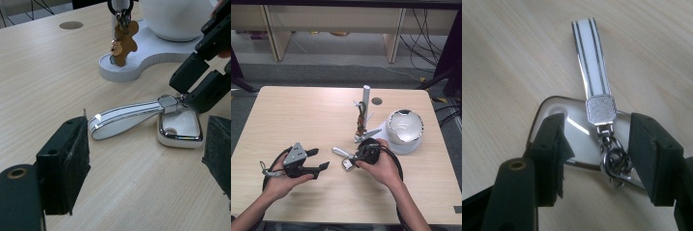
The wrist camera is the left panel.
Q: If I'm looking through this camera, how far away is the brown gingerbread charm seen at (122, 40)? Measure in centimetres. Roughly is fine. Tell me briefly.
A: Roughly 25 centimetres.
Q: How far away does the spot at pixel (181, 48) sit from the point where this was shot? Measure in centimetres. Roughly is fine. Tell me briefly.
A: About 32 centimetres from the camera.
Q: What distance is the shiny silver tag seen at (179, 128) from the camera at? Measure in centimetres. Roughly is fine. Tell me briefly.
A: 19 centimetres from the camera.
Q: Check whether the distance from the camera to the spot at pixel (45, 43) exceeds 20 centimetres. Yes or no?
A: yes
Q: Tell me the distance between the camera and the spot at pixel (195, 71). Measure in centimetres. Roughly is fine. Tell me briefly.
A: About 21 centimetres from the camera.
